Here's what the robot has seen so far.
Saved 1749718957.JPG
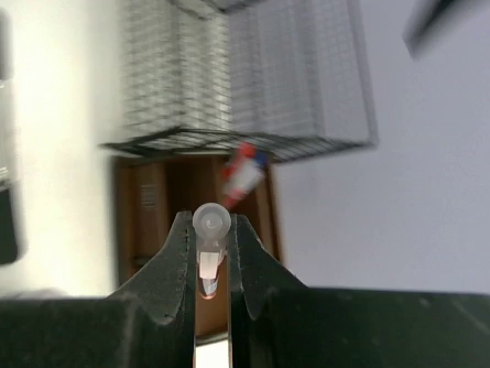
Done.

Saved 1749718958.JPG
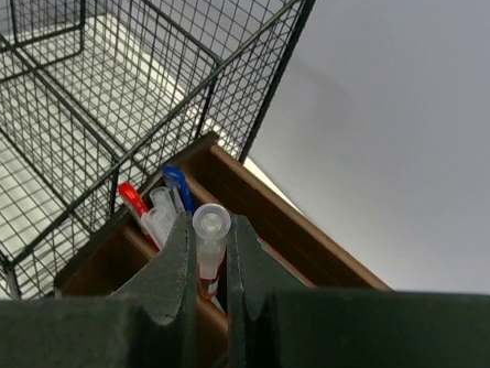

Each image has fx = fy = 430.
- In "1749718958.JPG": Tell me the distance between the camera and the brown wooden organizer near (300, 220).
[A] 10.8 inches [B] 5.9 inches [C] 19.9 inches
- A
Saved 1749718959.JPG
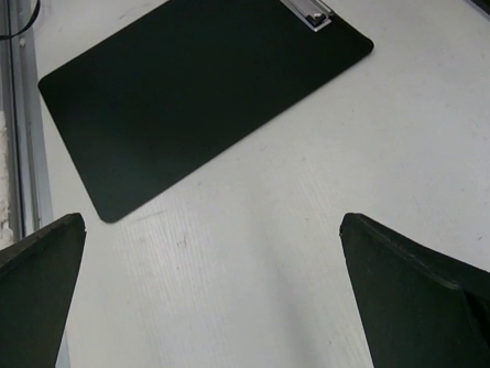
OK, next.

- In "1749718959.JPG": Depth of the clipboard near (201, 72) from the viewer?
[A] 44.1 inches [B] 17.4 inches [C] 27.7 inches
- B
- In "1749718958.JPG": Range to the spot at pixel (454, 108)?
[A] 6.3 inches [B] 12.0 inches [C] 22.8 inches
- B
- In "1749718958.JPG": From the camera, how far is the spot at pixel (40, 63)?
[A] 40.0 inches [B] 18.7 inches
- B
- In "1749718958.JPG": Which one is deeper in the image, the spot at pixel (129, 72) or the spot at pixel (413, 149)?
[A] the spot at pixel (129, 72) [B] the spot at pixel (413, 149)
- A
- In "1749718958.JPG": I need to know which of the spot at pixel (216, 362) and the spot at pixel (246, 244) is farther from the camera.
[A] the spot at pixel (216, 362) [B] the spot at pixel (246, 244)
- A
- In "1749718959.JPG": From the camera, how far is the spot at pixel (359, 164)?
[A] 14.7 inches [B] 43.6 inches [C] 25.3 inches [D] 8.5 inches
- A
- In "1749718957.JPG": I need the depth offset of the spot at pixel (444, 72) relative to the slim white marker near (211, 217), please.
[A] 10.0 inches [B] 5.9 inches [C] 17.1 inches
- C
